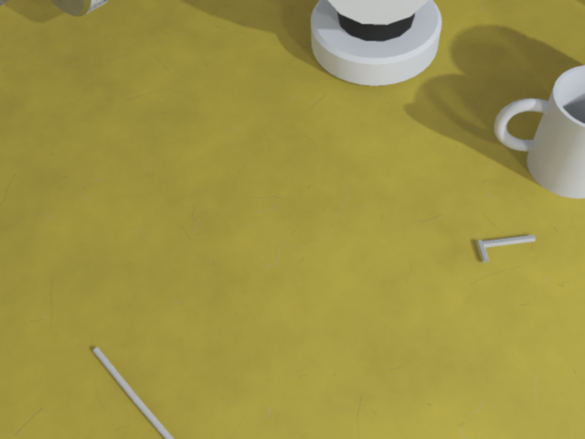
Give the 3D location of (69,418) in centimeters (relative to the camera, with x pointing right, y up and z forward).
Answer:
(-16.0, -14.3, 45.5)

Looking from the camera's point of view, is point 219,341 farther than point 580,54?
No

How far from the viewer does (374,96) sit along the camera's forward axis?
616 mm

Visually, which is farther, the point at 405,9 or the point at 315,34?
the point at 315,34

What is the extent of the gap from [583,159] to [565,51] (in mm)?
190

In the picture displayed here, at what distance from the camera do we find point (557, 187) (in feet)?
1.747

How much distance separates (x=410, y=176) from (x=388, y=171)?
2.0 centimetres

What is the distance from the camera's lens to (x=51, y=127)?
61.8 cm

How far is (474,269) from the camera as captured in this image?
0.503 meters

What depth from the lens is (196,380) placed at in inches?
18.33

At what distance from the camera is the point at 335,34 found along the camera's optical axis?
2.026ft

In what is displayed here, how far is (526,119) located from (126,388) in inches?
16.61

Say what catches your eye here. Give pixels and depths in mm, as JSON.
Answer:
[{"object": "hex key", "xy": [499, 242], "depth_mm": 510}, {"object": "mug", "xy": [554, 135], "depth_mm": 501}]

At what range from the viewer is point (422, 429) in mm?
436

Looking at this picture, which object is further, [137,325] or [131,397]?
[137,325]

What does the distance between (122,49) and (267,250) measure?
0.991 feet

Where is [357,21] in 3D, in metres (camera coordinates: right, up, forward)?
(0.059, 0.179, 0.572)

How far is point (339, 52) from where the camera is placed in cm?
60.4
